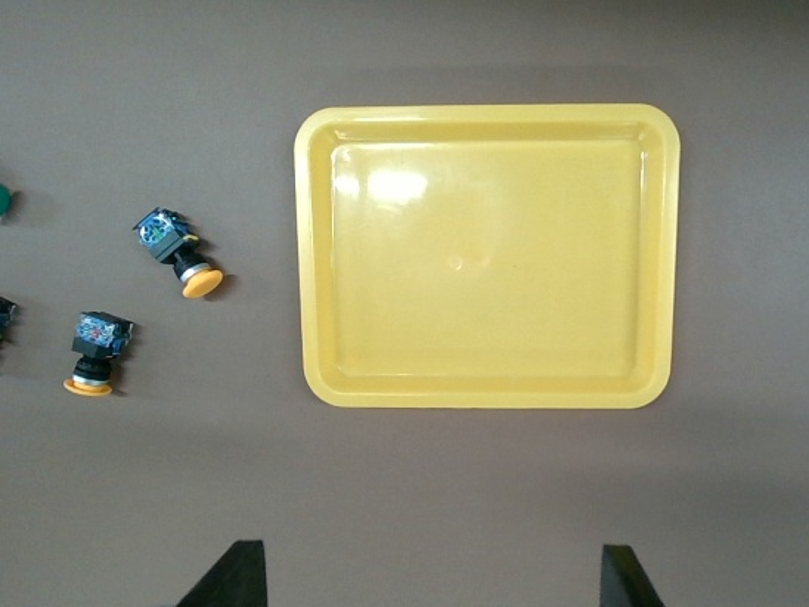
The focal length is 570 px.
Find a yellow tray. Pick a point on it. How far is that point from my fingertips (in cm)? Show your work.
Where the fingertips would meet: pixel (438, 557), depth ≈ 16.4 cm
Yellow tray: pixel (487, 247), depth ≈ 53.2 cm
Ahead = object depth - fingertip depth = 53.2 - 16.4 = 36.8 cm
Right of the fingertips ≈ 2.2 cm
Down from the fingertips ≈ -15.5 cm
Total distance = sqrt(ahead^2 + right^2 + down^2) = sqrt(36.8^2 + 2.2^2 + (-15.5)^2) = 40.0 cm
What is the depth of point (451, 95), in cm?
51.3
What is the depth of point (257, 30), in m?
0.512
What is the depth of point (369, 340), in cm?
54.9
